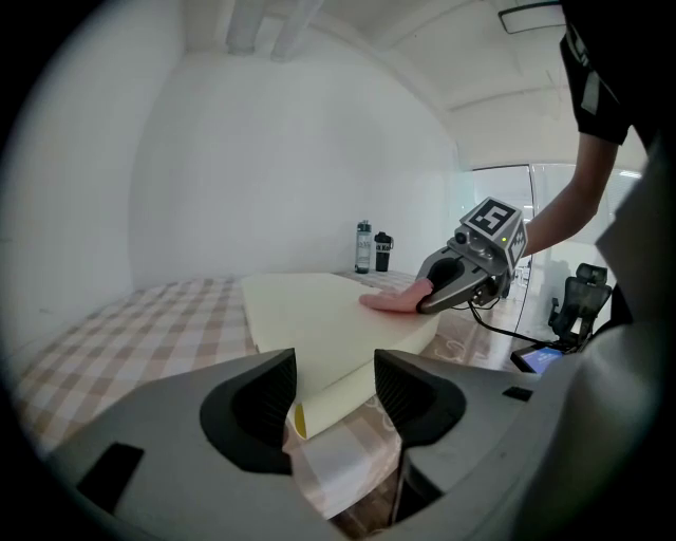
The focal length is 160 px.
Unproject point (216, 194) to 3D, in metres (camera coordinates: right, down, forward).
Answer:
(-0.466, -0.287, 0.484)

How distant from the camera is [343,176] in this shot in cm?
75.5

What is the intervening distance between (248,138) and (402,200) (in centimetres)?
98.0

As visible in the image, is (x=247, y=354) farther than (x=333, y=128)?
No

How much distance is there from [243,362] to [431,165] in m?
1.788

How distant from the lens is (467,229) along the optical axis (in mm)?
188

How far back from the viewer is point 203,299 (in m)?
0.348

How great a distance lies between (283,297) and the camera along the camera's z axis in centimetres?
21.2

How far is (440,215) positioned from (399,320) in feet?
5.321

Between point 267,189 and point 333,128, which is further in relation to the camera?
point 333,128

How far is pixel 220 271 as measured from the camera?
0.536 metres

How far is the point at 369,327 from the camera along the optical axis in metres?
0.145

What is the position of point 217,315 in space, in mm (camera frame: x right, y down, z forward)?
(-255, 95, 281)

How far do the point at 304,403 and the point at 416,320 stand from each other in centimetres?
15.9

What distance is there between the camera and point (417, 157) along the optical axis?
1078mm

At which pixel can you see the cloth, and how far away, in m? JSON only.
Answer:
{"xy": [388, 300], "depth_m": 0.208}

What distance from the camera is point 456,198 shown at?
62.46 inches

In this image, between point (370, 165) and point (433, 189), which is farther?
point (433, 189)
